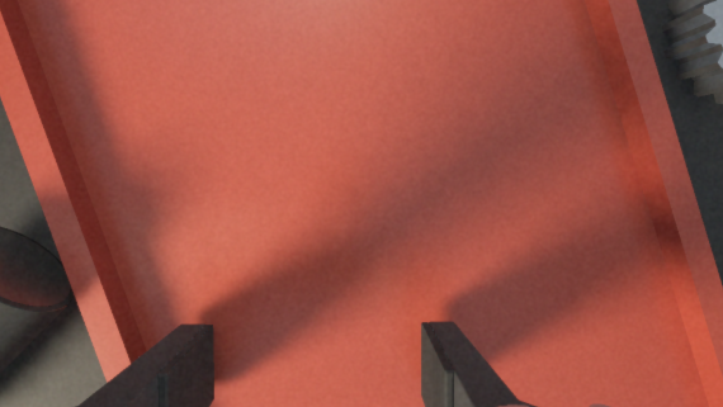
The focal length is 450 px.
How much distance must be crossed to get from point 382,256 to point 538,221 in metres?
0.050

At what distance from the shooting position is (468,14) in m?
0.136

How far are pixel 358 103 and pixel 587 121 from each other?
72mm

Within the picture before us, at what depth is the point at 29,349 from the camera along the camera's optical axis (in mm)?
138

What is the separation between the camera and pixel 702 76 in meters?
0.139

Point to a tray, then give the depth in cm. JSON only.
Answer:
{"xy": [367, 181], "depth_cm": 13.7}

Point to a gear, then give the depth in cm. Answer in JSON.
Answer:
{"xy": [721, 33], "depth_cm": 12.6}

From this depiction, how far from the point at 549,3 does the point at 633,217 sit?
0.072 meters

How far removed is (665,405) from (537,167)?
8.7 centimetres

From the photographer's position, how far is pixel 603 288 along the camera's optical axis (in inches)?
5.60

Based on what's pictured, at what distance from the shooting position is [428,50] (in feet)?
0.445

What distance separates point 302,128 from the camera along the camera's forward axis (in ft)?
0.443

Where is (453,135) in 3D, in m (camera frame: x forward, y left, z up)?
(0.137, -0.028, 0.021)

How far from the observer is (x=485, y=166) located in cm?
13.8

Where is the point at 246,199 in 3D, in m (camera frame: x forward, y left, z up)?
(0.135, 0.035, 0.001)

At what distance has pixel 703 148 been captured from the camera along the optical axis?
0.145 meters
